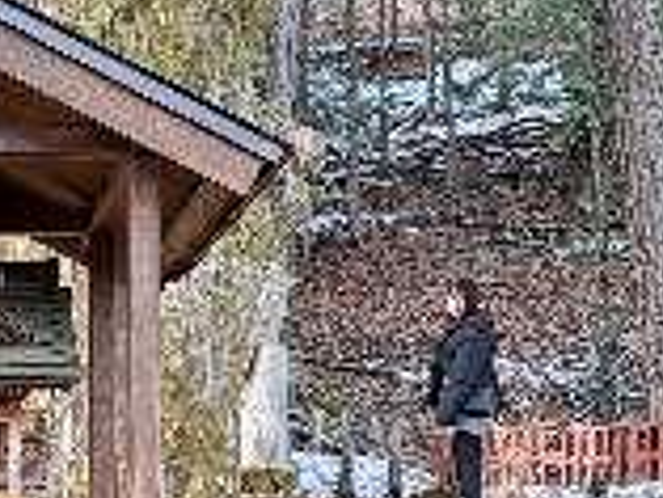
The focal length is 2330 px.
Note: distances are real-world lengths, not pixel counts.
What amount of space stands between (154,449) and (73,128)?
1.84 ft

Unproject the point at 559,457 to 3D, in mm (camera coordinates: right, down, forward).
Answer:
(1522, 1420, 16136)

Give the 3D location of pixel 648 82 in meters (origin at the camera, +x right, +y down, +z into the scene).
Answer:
(2.13, -1.13, 16.59)

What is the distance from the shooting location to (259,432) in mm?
17307

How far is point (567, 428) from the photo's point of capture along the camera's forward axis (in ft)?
53.0

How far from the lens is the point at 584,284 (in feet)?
95.4

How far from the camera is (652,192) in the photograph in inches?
667

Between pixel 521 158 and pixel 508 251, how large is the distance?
12.8 ft

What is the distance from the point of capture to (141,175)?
394 cm

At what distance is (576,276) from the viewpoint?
2943 cm

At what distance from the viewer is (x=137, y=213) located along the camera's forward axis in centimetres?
393

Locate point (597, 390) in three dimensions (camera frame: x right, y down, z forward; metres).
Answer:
(2.54, 1.38, 23.22)

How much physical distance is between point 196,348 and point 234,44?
786 millimetres

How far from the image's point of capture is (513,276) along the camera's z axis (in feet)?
96.4

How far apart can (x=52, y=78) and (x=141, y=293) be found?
0.40 metres

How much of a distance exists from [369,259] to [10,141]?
26.2 meters

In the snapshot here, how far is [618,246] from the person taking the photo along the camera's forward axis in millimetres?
29902
